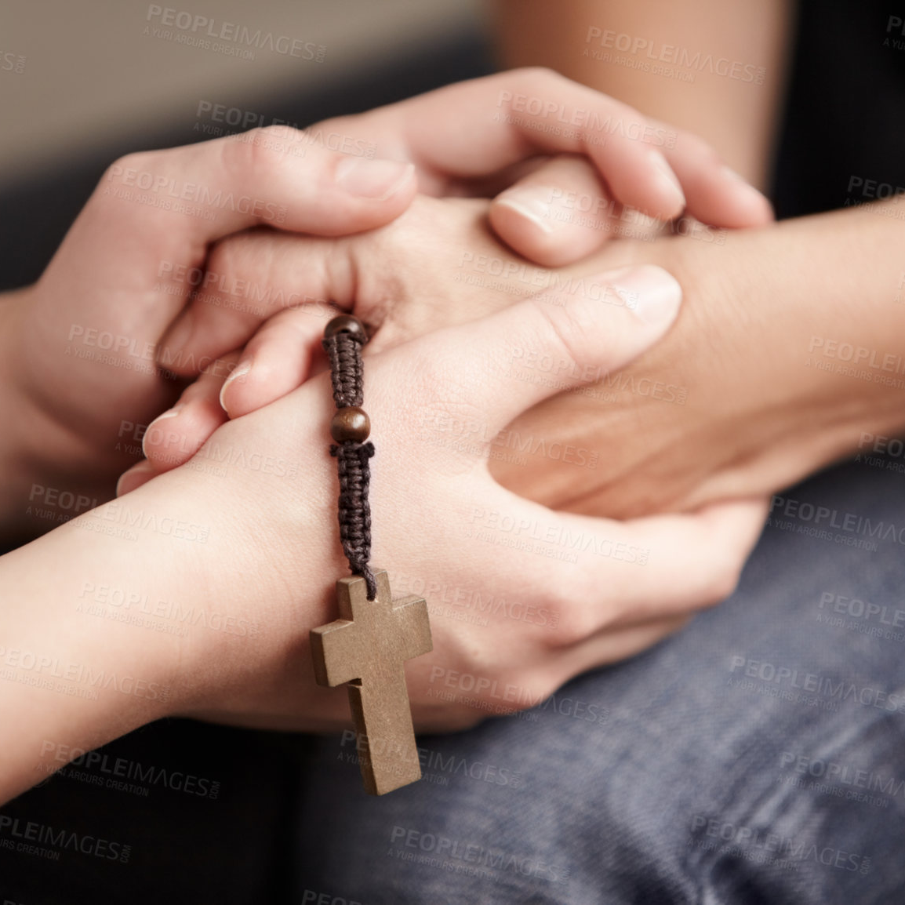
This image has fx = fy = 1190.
distance the braided brown cord near <352, 458> to the wooden cross pendant near <375, 676> - 46 millimetres.
physical length of the wooden cross pendant - 45 millimetres.
width of the wooden cross pendant - 25 millimetres.
required jaw opening for the braided brown cord - 8 millimetres.
the wooden cross pendant range from camera - 248 millimetres.
